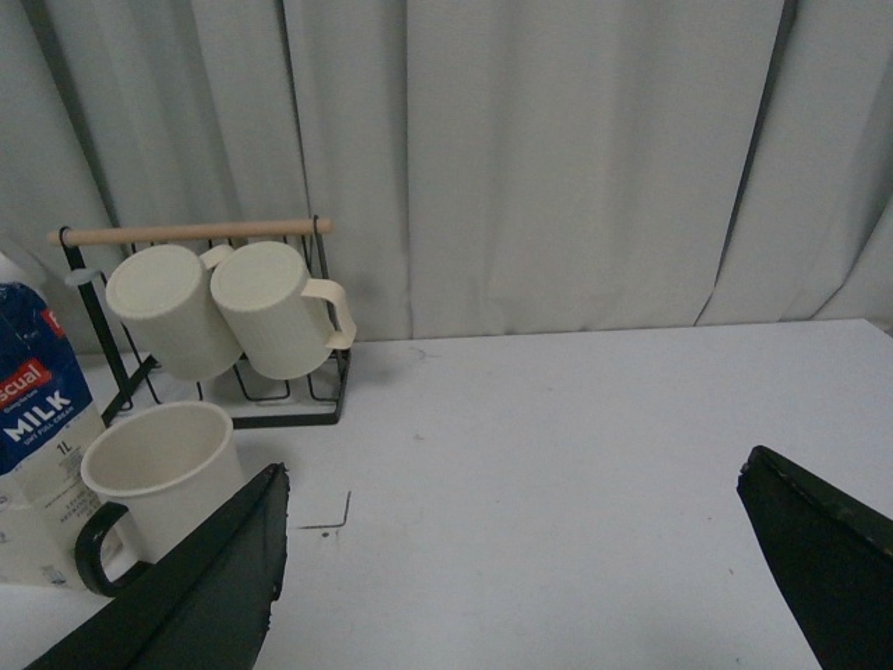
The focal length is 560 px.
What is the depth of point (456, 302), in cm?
62.3
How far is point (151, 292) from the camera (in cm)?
42.2
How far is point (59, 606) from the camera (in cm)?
36.8
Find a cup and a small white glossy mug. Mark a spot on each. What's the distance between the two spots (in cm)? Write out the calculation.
Cup: at (265, 292), depth ≈ 42.5 cm
Small white glossy mug: at (165, 464), depth ≈ 42.0 cm
Offset in the image plane ≈ 15.1 cm
Depth offset = 42.5 − 42.0 = 0.5 cm
Total distance = √(offset in the image plane² + depth offset²) = √(15.1² + 0.5²) = 15.1 cm
